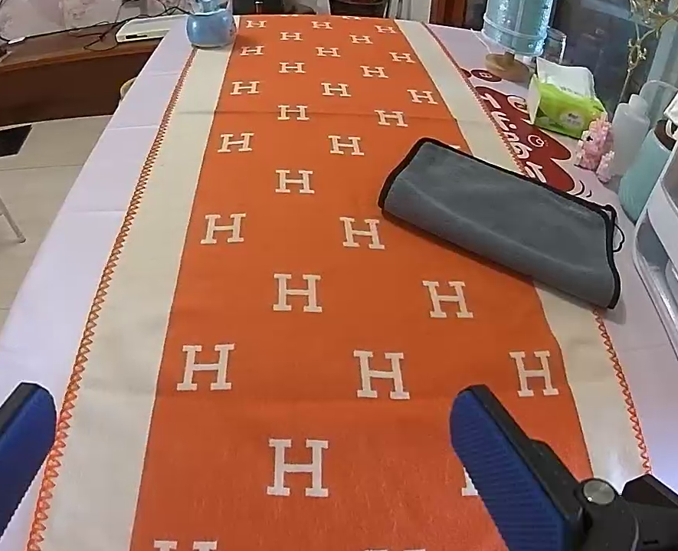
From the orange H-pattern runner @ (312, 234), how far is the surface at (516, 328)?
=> Around 23.5 centimetres.
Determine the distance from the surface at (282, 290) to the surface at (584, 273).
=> Around 33.0 centimetres.
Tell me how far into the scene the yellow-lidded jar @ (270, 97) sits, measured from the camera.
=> I can't spot any yellow-lidded jar.
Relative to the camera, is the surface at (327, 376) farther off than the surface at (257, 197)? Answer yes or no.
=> No.
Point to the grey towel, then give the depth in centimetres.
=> (500, 223), 52.7 centimetres
